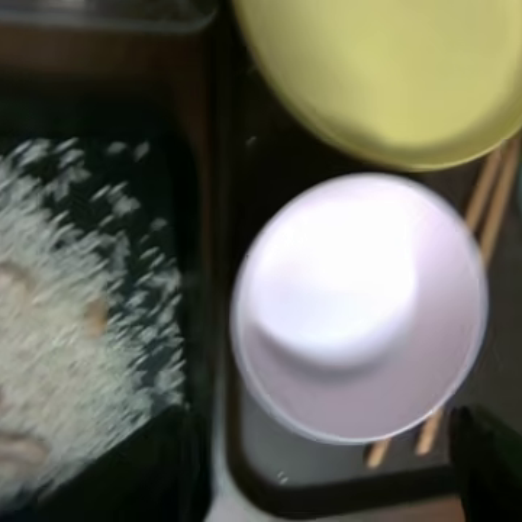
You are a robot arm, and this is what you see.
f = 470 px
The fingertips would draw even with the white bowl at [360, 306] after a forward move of 14.6 cm.
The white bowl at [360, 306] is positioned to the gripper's right.
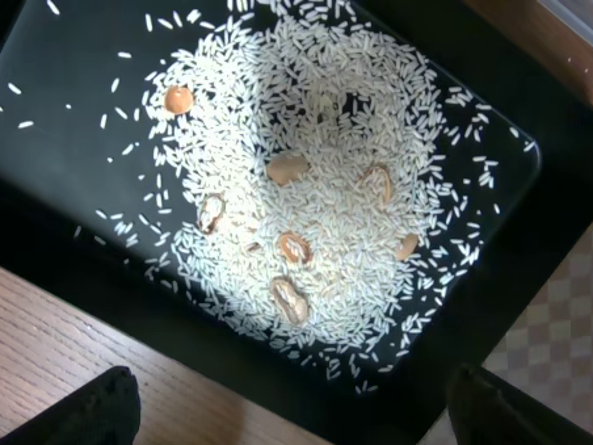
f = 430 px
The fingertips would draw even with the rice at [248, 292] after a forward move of 11.4 cm.
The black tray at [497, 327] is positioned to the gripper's right.
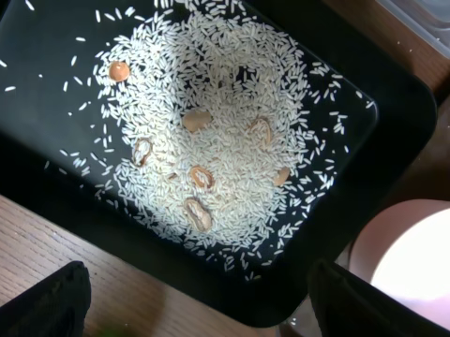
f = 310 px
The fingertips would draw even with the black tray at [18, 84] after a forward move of 12.9 cm.
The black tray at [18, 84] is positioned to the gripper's left.
